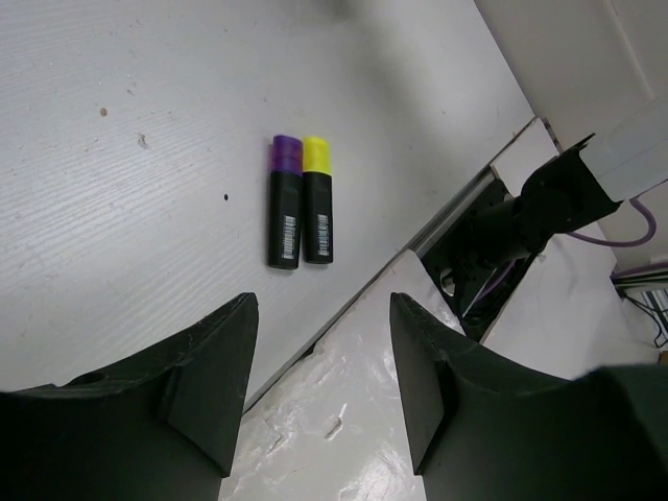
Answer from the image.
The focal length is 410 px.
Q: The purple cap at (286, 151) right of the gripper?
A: no
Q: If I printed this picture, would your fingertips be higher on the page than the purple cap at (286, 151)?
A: no
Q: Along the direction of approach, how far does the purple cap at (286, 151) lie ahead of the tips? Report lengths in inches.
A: 7.1in
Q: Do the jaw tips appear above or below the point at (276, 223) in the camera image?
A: below
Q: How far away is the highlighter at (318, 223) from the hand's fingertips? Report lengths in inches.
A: 7.0in
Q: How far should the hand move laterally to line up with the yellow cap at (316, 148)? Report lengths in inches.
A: left by 0.4in
